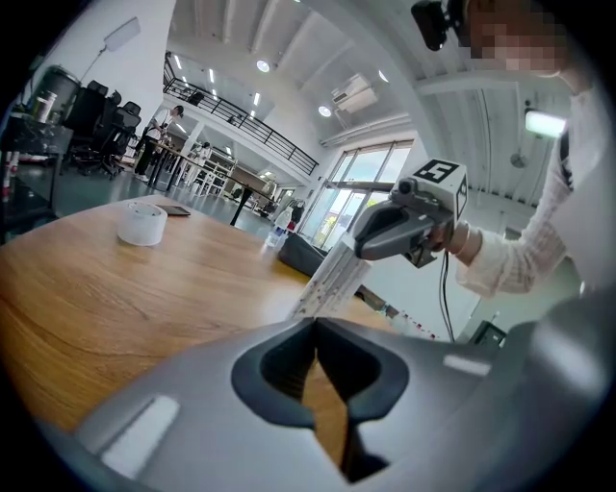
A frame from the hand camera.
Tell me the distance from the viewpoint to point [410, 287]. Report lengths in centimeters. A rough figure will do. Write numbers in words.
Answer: two hundred six centimetres
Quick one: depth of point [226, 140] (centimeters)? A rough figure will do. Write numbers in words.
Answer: four hundred twenty-three centimetres
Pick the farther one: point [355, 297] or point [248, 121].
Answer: point [248, 121]
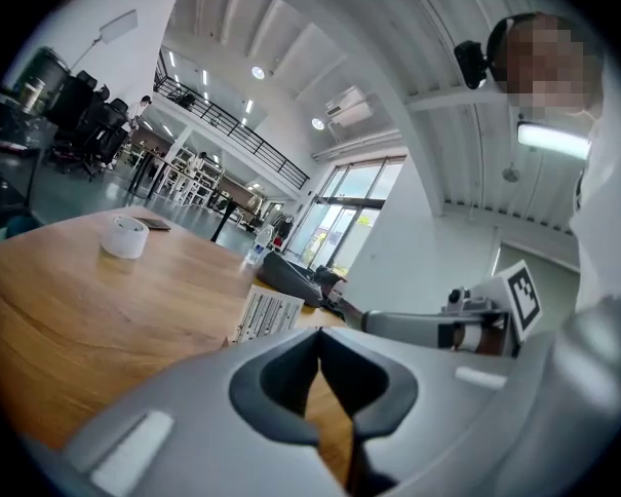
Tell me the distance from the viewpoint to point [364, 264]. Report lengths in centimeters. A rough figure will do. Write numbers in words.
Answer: two hundred ninety-six centimetres
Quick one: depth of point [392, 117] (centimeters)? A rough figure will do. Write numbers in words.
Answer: one hundred twenty-three centimetres
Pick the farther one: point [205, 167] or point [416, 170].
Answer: point [205, 167]
